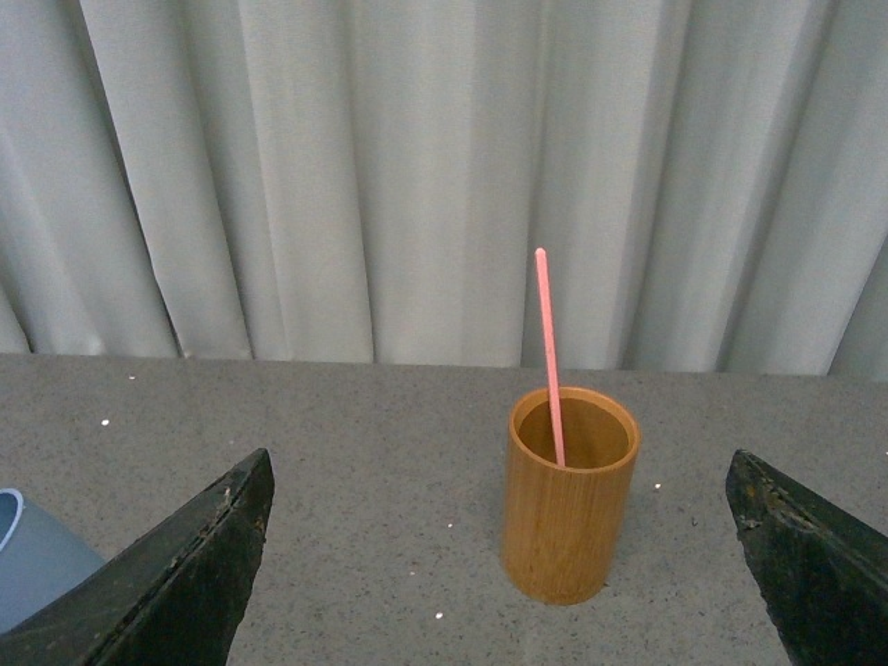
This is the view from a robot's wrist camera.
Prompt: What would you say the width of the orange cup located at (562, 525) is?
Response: approx. 7 cm

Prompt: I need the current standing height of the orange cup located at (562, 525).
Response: approx. 13 cm

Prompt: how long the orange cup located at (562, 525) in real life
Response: approx. 15 cm

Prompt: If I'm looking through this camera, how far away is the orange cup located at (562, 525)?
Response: approx. 33 cm

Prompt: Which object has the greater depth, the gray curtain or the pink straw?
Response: the gray curtain

